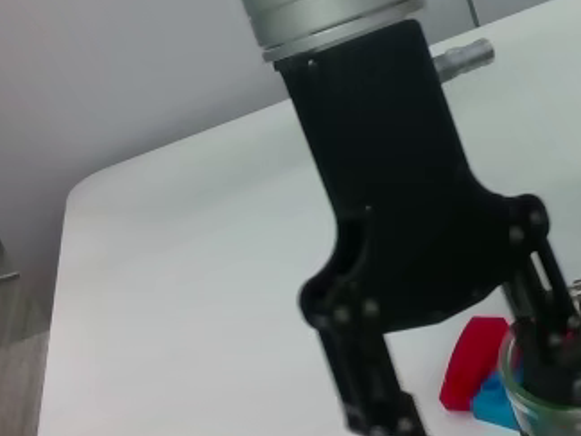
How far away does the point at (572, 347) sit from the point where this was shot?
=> About 39.8 cm from the camera.
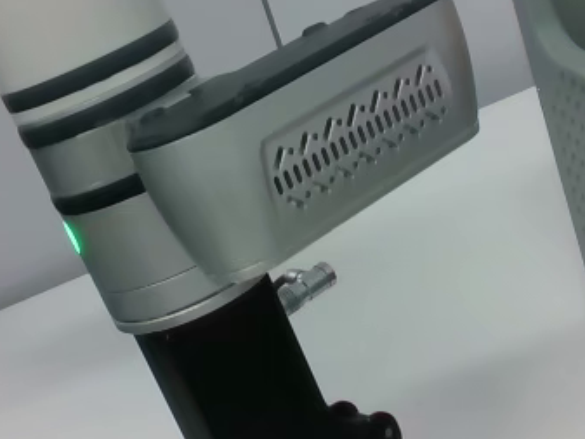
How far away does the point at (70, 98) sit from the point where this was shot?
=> About 30.8 cm from the camera.
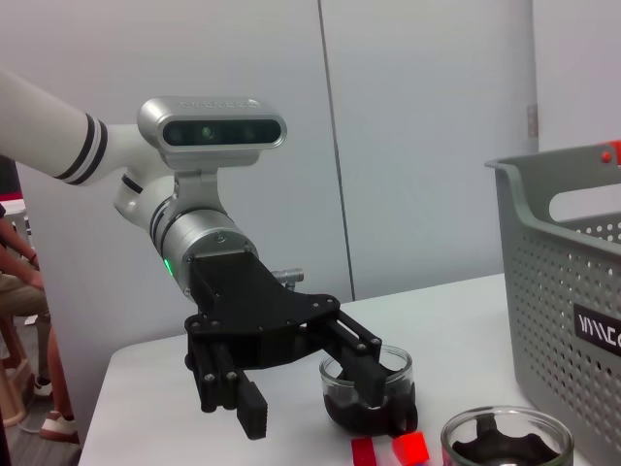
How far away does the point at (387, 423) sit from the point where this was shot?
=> About 45.1 cm from the camera.
